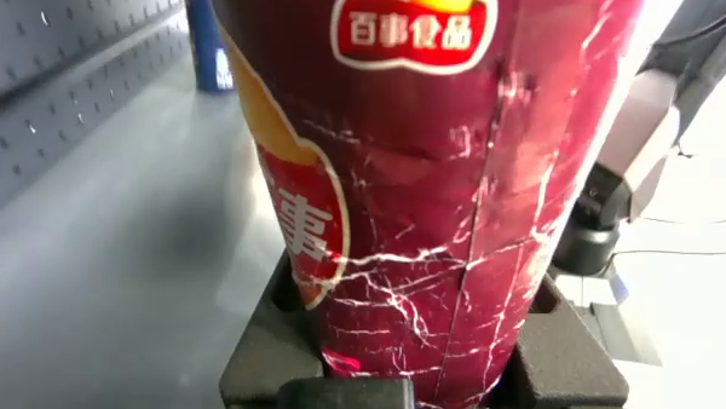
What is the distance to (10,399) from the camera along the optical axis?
20.2 centimetres

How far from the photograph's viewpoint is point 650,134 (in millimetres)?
376

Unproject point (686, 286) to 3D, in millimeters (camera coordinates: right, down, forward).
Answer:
(415, 105, 493)

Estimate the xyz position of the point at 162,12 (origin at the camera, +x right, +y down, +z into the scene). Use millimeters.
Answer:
(-246, -236, 488)

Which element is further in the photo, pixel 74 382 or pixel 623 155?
pixel 623 155

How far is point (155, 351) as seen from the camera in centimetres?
22.7

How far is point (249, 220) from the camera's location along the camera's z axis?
12.47 inches

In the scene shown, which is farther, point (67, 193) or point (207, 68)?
point (207, 68)

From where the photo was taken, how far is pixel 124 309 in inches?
9.66

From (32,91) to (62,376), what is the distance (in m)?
0.252

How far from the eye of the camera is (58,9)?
1.185 feet

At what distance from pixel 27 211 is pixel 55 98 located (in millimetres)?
115

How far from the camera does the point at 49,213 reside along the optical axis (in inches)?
11.71

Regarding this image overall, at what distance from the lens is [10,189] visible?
0.304m

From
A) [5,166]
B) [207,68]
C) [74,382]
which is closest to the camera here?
[74,382]

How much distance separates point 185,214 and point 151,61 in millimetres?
264

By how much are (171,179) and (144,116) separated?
0.380 feet

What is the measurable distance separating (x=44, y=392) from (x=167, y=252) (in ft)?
0.342

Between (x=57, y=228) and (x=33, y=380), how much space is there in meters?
0.119

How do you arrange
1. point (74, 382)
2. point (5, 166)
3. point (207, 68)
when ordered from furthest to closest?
point (207, 68), point (5, 166), point (74, 382)

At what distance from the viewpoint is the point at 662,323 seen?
0.440 m

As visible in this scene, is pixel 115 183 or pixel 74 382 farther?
pixel 115 183

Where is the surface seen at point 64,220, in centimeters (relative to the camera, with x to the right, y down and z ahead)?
(-22.1, 1.2, 29.4)
